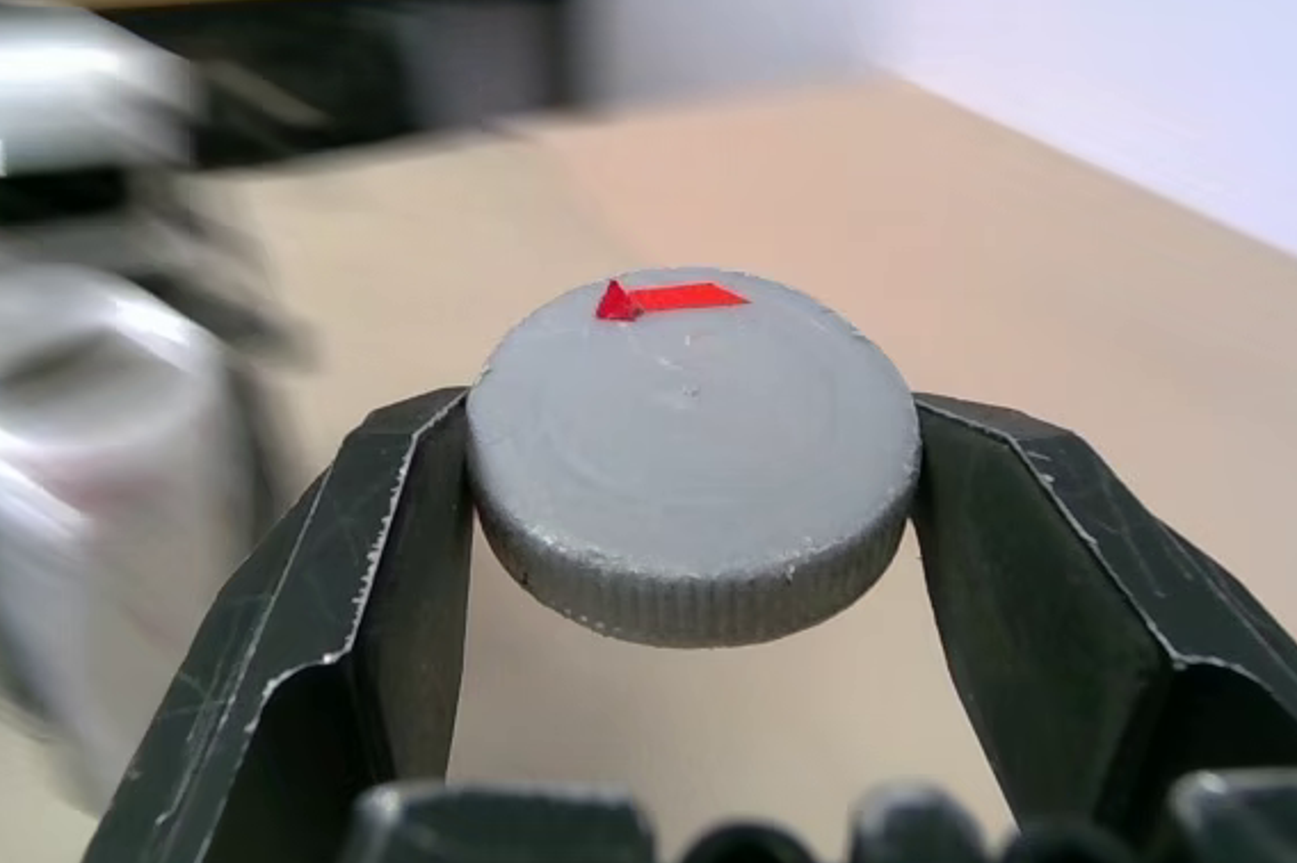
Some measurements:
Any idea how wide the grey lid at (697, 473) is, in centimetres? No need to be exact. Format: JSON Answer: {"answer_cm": 4}
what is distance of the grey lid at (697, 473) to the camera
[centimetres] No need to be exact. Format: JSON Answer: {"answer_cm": 9}
